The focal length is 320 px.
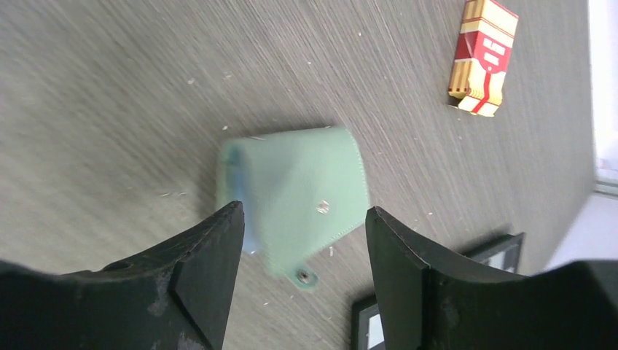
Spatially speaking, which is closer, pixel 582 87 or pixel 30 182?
pixel 30 182

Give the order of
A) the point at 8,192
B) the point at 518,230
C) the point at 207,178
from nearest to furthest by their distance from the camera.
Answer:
1. the point at 8,192
2. the point at 207,178
3. the point at 518,230

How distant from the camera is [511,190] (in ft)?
1.472

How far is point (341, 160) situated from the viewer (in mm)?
222

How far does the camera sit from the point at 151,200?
0.194 metres

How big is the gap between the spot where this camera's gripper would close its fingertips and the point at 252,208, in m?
0.041

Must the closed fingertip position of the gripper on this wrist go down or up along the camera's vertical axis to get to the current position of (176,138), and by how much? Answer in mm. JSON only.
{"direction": "up", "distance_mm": 40}

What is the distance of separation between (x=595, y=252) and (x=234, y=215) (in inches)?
29.25

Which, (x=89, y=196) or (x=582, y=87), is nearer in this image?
(x=89, y=196)

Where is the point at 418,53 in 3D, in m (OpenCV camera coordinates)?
(0.099, -0.113, 0.289)

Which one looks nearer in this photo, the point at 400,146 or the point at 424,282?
the point at 424,282

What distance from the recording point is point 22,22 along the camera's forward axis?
0.483 ft

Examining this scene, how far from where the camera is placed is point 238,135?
0.703 feet

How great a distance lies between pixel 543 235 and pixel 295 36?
572 mm

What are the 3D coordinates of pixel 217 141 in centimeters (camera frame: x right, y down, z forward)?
(-6.1, -2.3, 20.8)

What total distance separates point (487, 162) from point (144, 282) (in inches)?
16.60

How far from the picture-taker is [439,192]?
1.159 feet

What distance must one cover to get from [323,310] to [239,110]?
7.81 inches

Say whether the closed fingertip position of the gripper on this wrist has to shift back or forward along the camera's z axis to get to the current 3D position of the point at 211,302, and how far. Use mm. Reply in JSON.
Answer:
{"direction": "back", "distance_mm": 49}

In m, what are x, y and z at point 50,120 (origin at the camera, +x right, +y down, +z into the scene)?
(-0.133, -0.028, 0.159)

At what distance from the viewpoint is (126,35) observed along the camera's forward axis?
169mm

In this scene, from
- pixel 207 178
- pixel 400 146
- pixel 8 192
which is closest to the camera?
pixel 8 192

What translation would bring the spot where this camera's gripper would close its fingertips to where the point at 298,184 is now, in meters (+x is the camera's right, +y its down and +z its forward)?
(-0.005, -0.012, 0.045)

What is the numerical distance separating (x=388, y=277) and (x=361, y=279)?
0.715 ft

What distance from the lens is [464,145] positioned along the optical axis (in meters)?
0.361

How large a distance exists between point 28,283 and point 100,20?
0.171m

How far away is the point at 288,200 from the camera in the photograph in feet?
0.620
